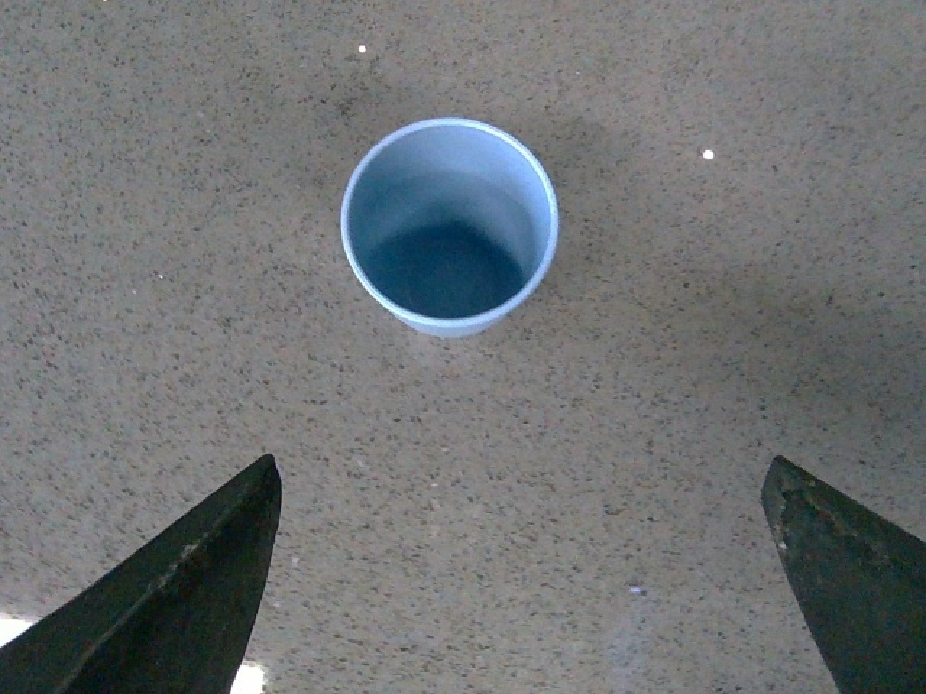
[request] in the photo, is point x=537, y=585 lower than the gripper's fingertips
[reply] Yes.
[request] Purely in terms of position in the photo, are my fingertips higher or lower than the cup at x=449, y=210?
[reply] Lower.
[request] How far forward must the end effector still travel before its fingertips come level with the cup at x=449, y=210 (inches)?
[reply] 7.9 in.
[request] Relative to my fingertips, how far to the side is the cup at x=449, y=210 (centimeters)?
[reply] Left by 1.5 cm.
